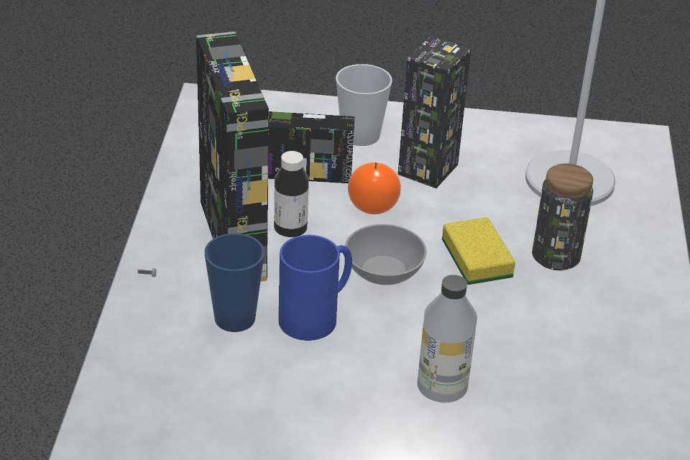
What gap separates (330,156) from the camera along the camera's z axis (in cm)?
205.7

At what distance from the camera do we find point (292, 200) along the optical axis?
1.939 metres

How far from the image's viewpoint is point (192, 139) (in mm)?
2160

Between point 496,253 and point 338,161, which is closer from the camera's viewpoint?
point 496,253

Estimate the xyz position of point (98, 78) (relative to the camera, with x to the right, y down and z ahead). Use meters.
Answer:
(-0.649, -0.399, 3.671)

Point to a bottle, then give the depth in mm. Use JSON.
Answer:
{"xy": [447, 343], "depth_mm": 1670}

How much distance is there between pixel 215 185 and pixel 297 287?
20.9 cm

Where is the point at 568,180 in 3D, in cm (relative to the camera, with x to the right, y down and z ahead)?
(30.0, -6.6, 187.1)

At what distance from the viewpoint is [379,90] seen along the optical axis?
7.114 ft

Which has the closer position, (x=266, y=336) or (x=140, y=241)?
(x=266, y=336)

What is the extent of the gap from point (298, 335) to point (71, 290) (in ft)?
4.282

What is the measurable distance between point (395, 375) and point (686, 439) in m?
0.365

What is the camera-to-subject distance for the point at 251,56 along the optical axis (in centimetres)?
379.3

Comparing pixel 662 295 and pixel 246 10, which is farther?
pixel 246 10

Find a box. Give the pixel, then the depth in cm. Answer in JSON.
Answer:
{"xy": [232, 141], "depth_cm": 174.3}

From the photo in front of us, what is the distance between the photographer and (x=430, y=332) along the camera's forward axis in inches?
65.95

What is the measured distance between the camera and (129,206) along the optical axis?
324.0 cm

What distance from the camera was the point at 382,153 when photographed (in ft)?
7.063

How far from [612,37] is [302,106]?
1.934m
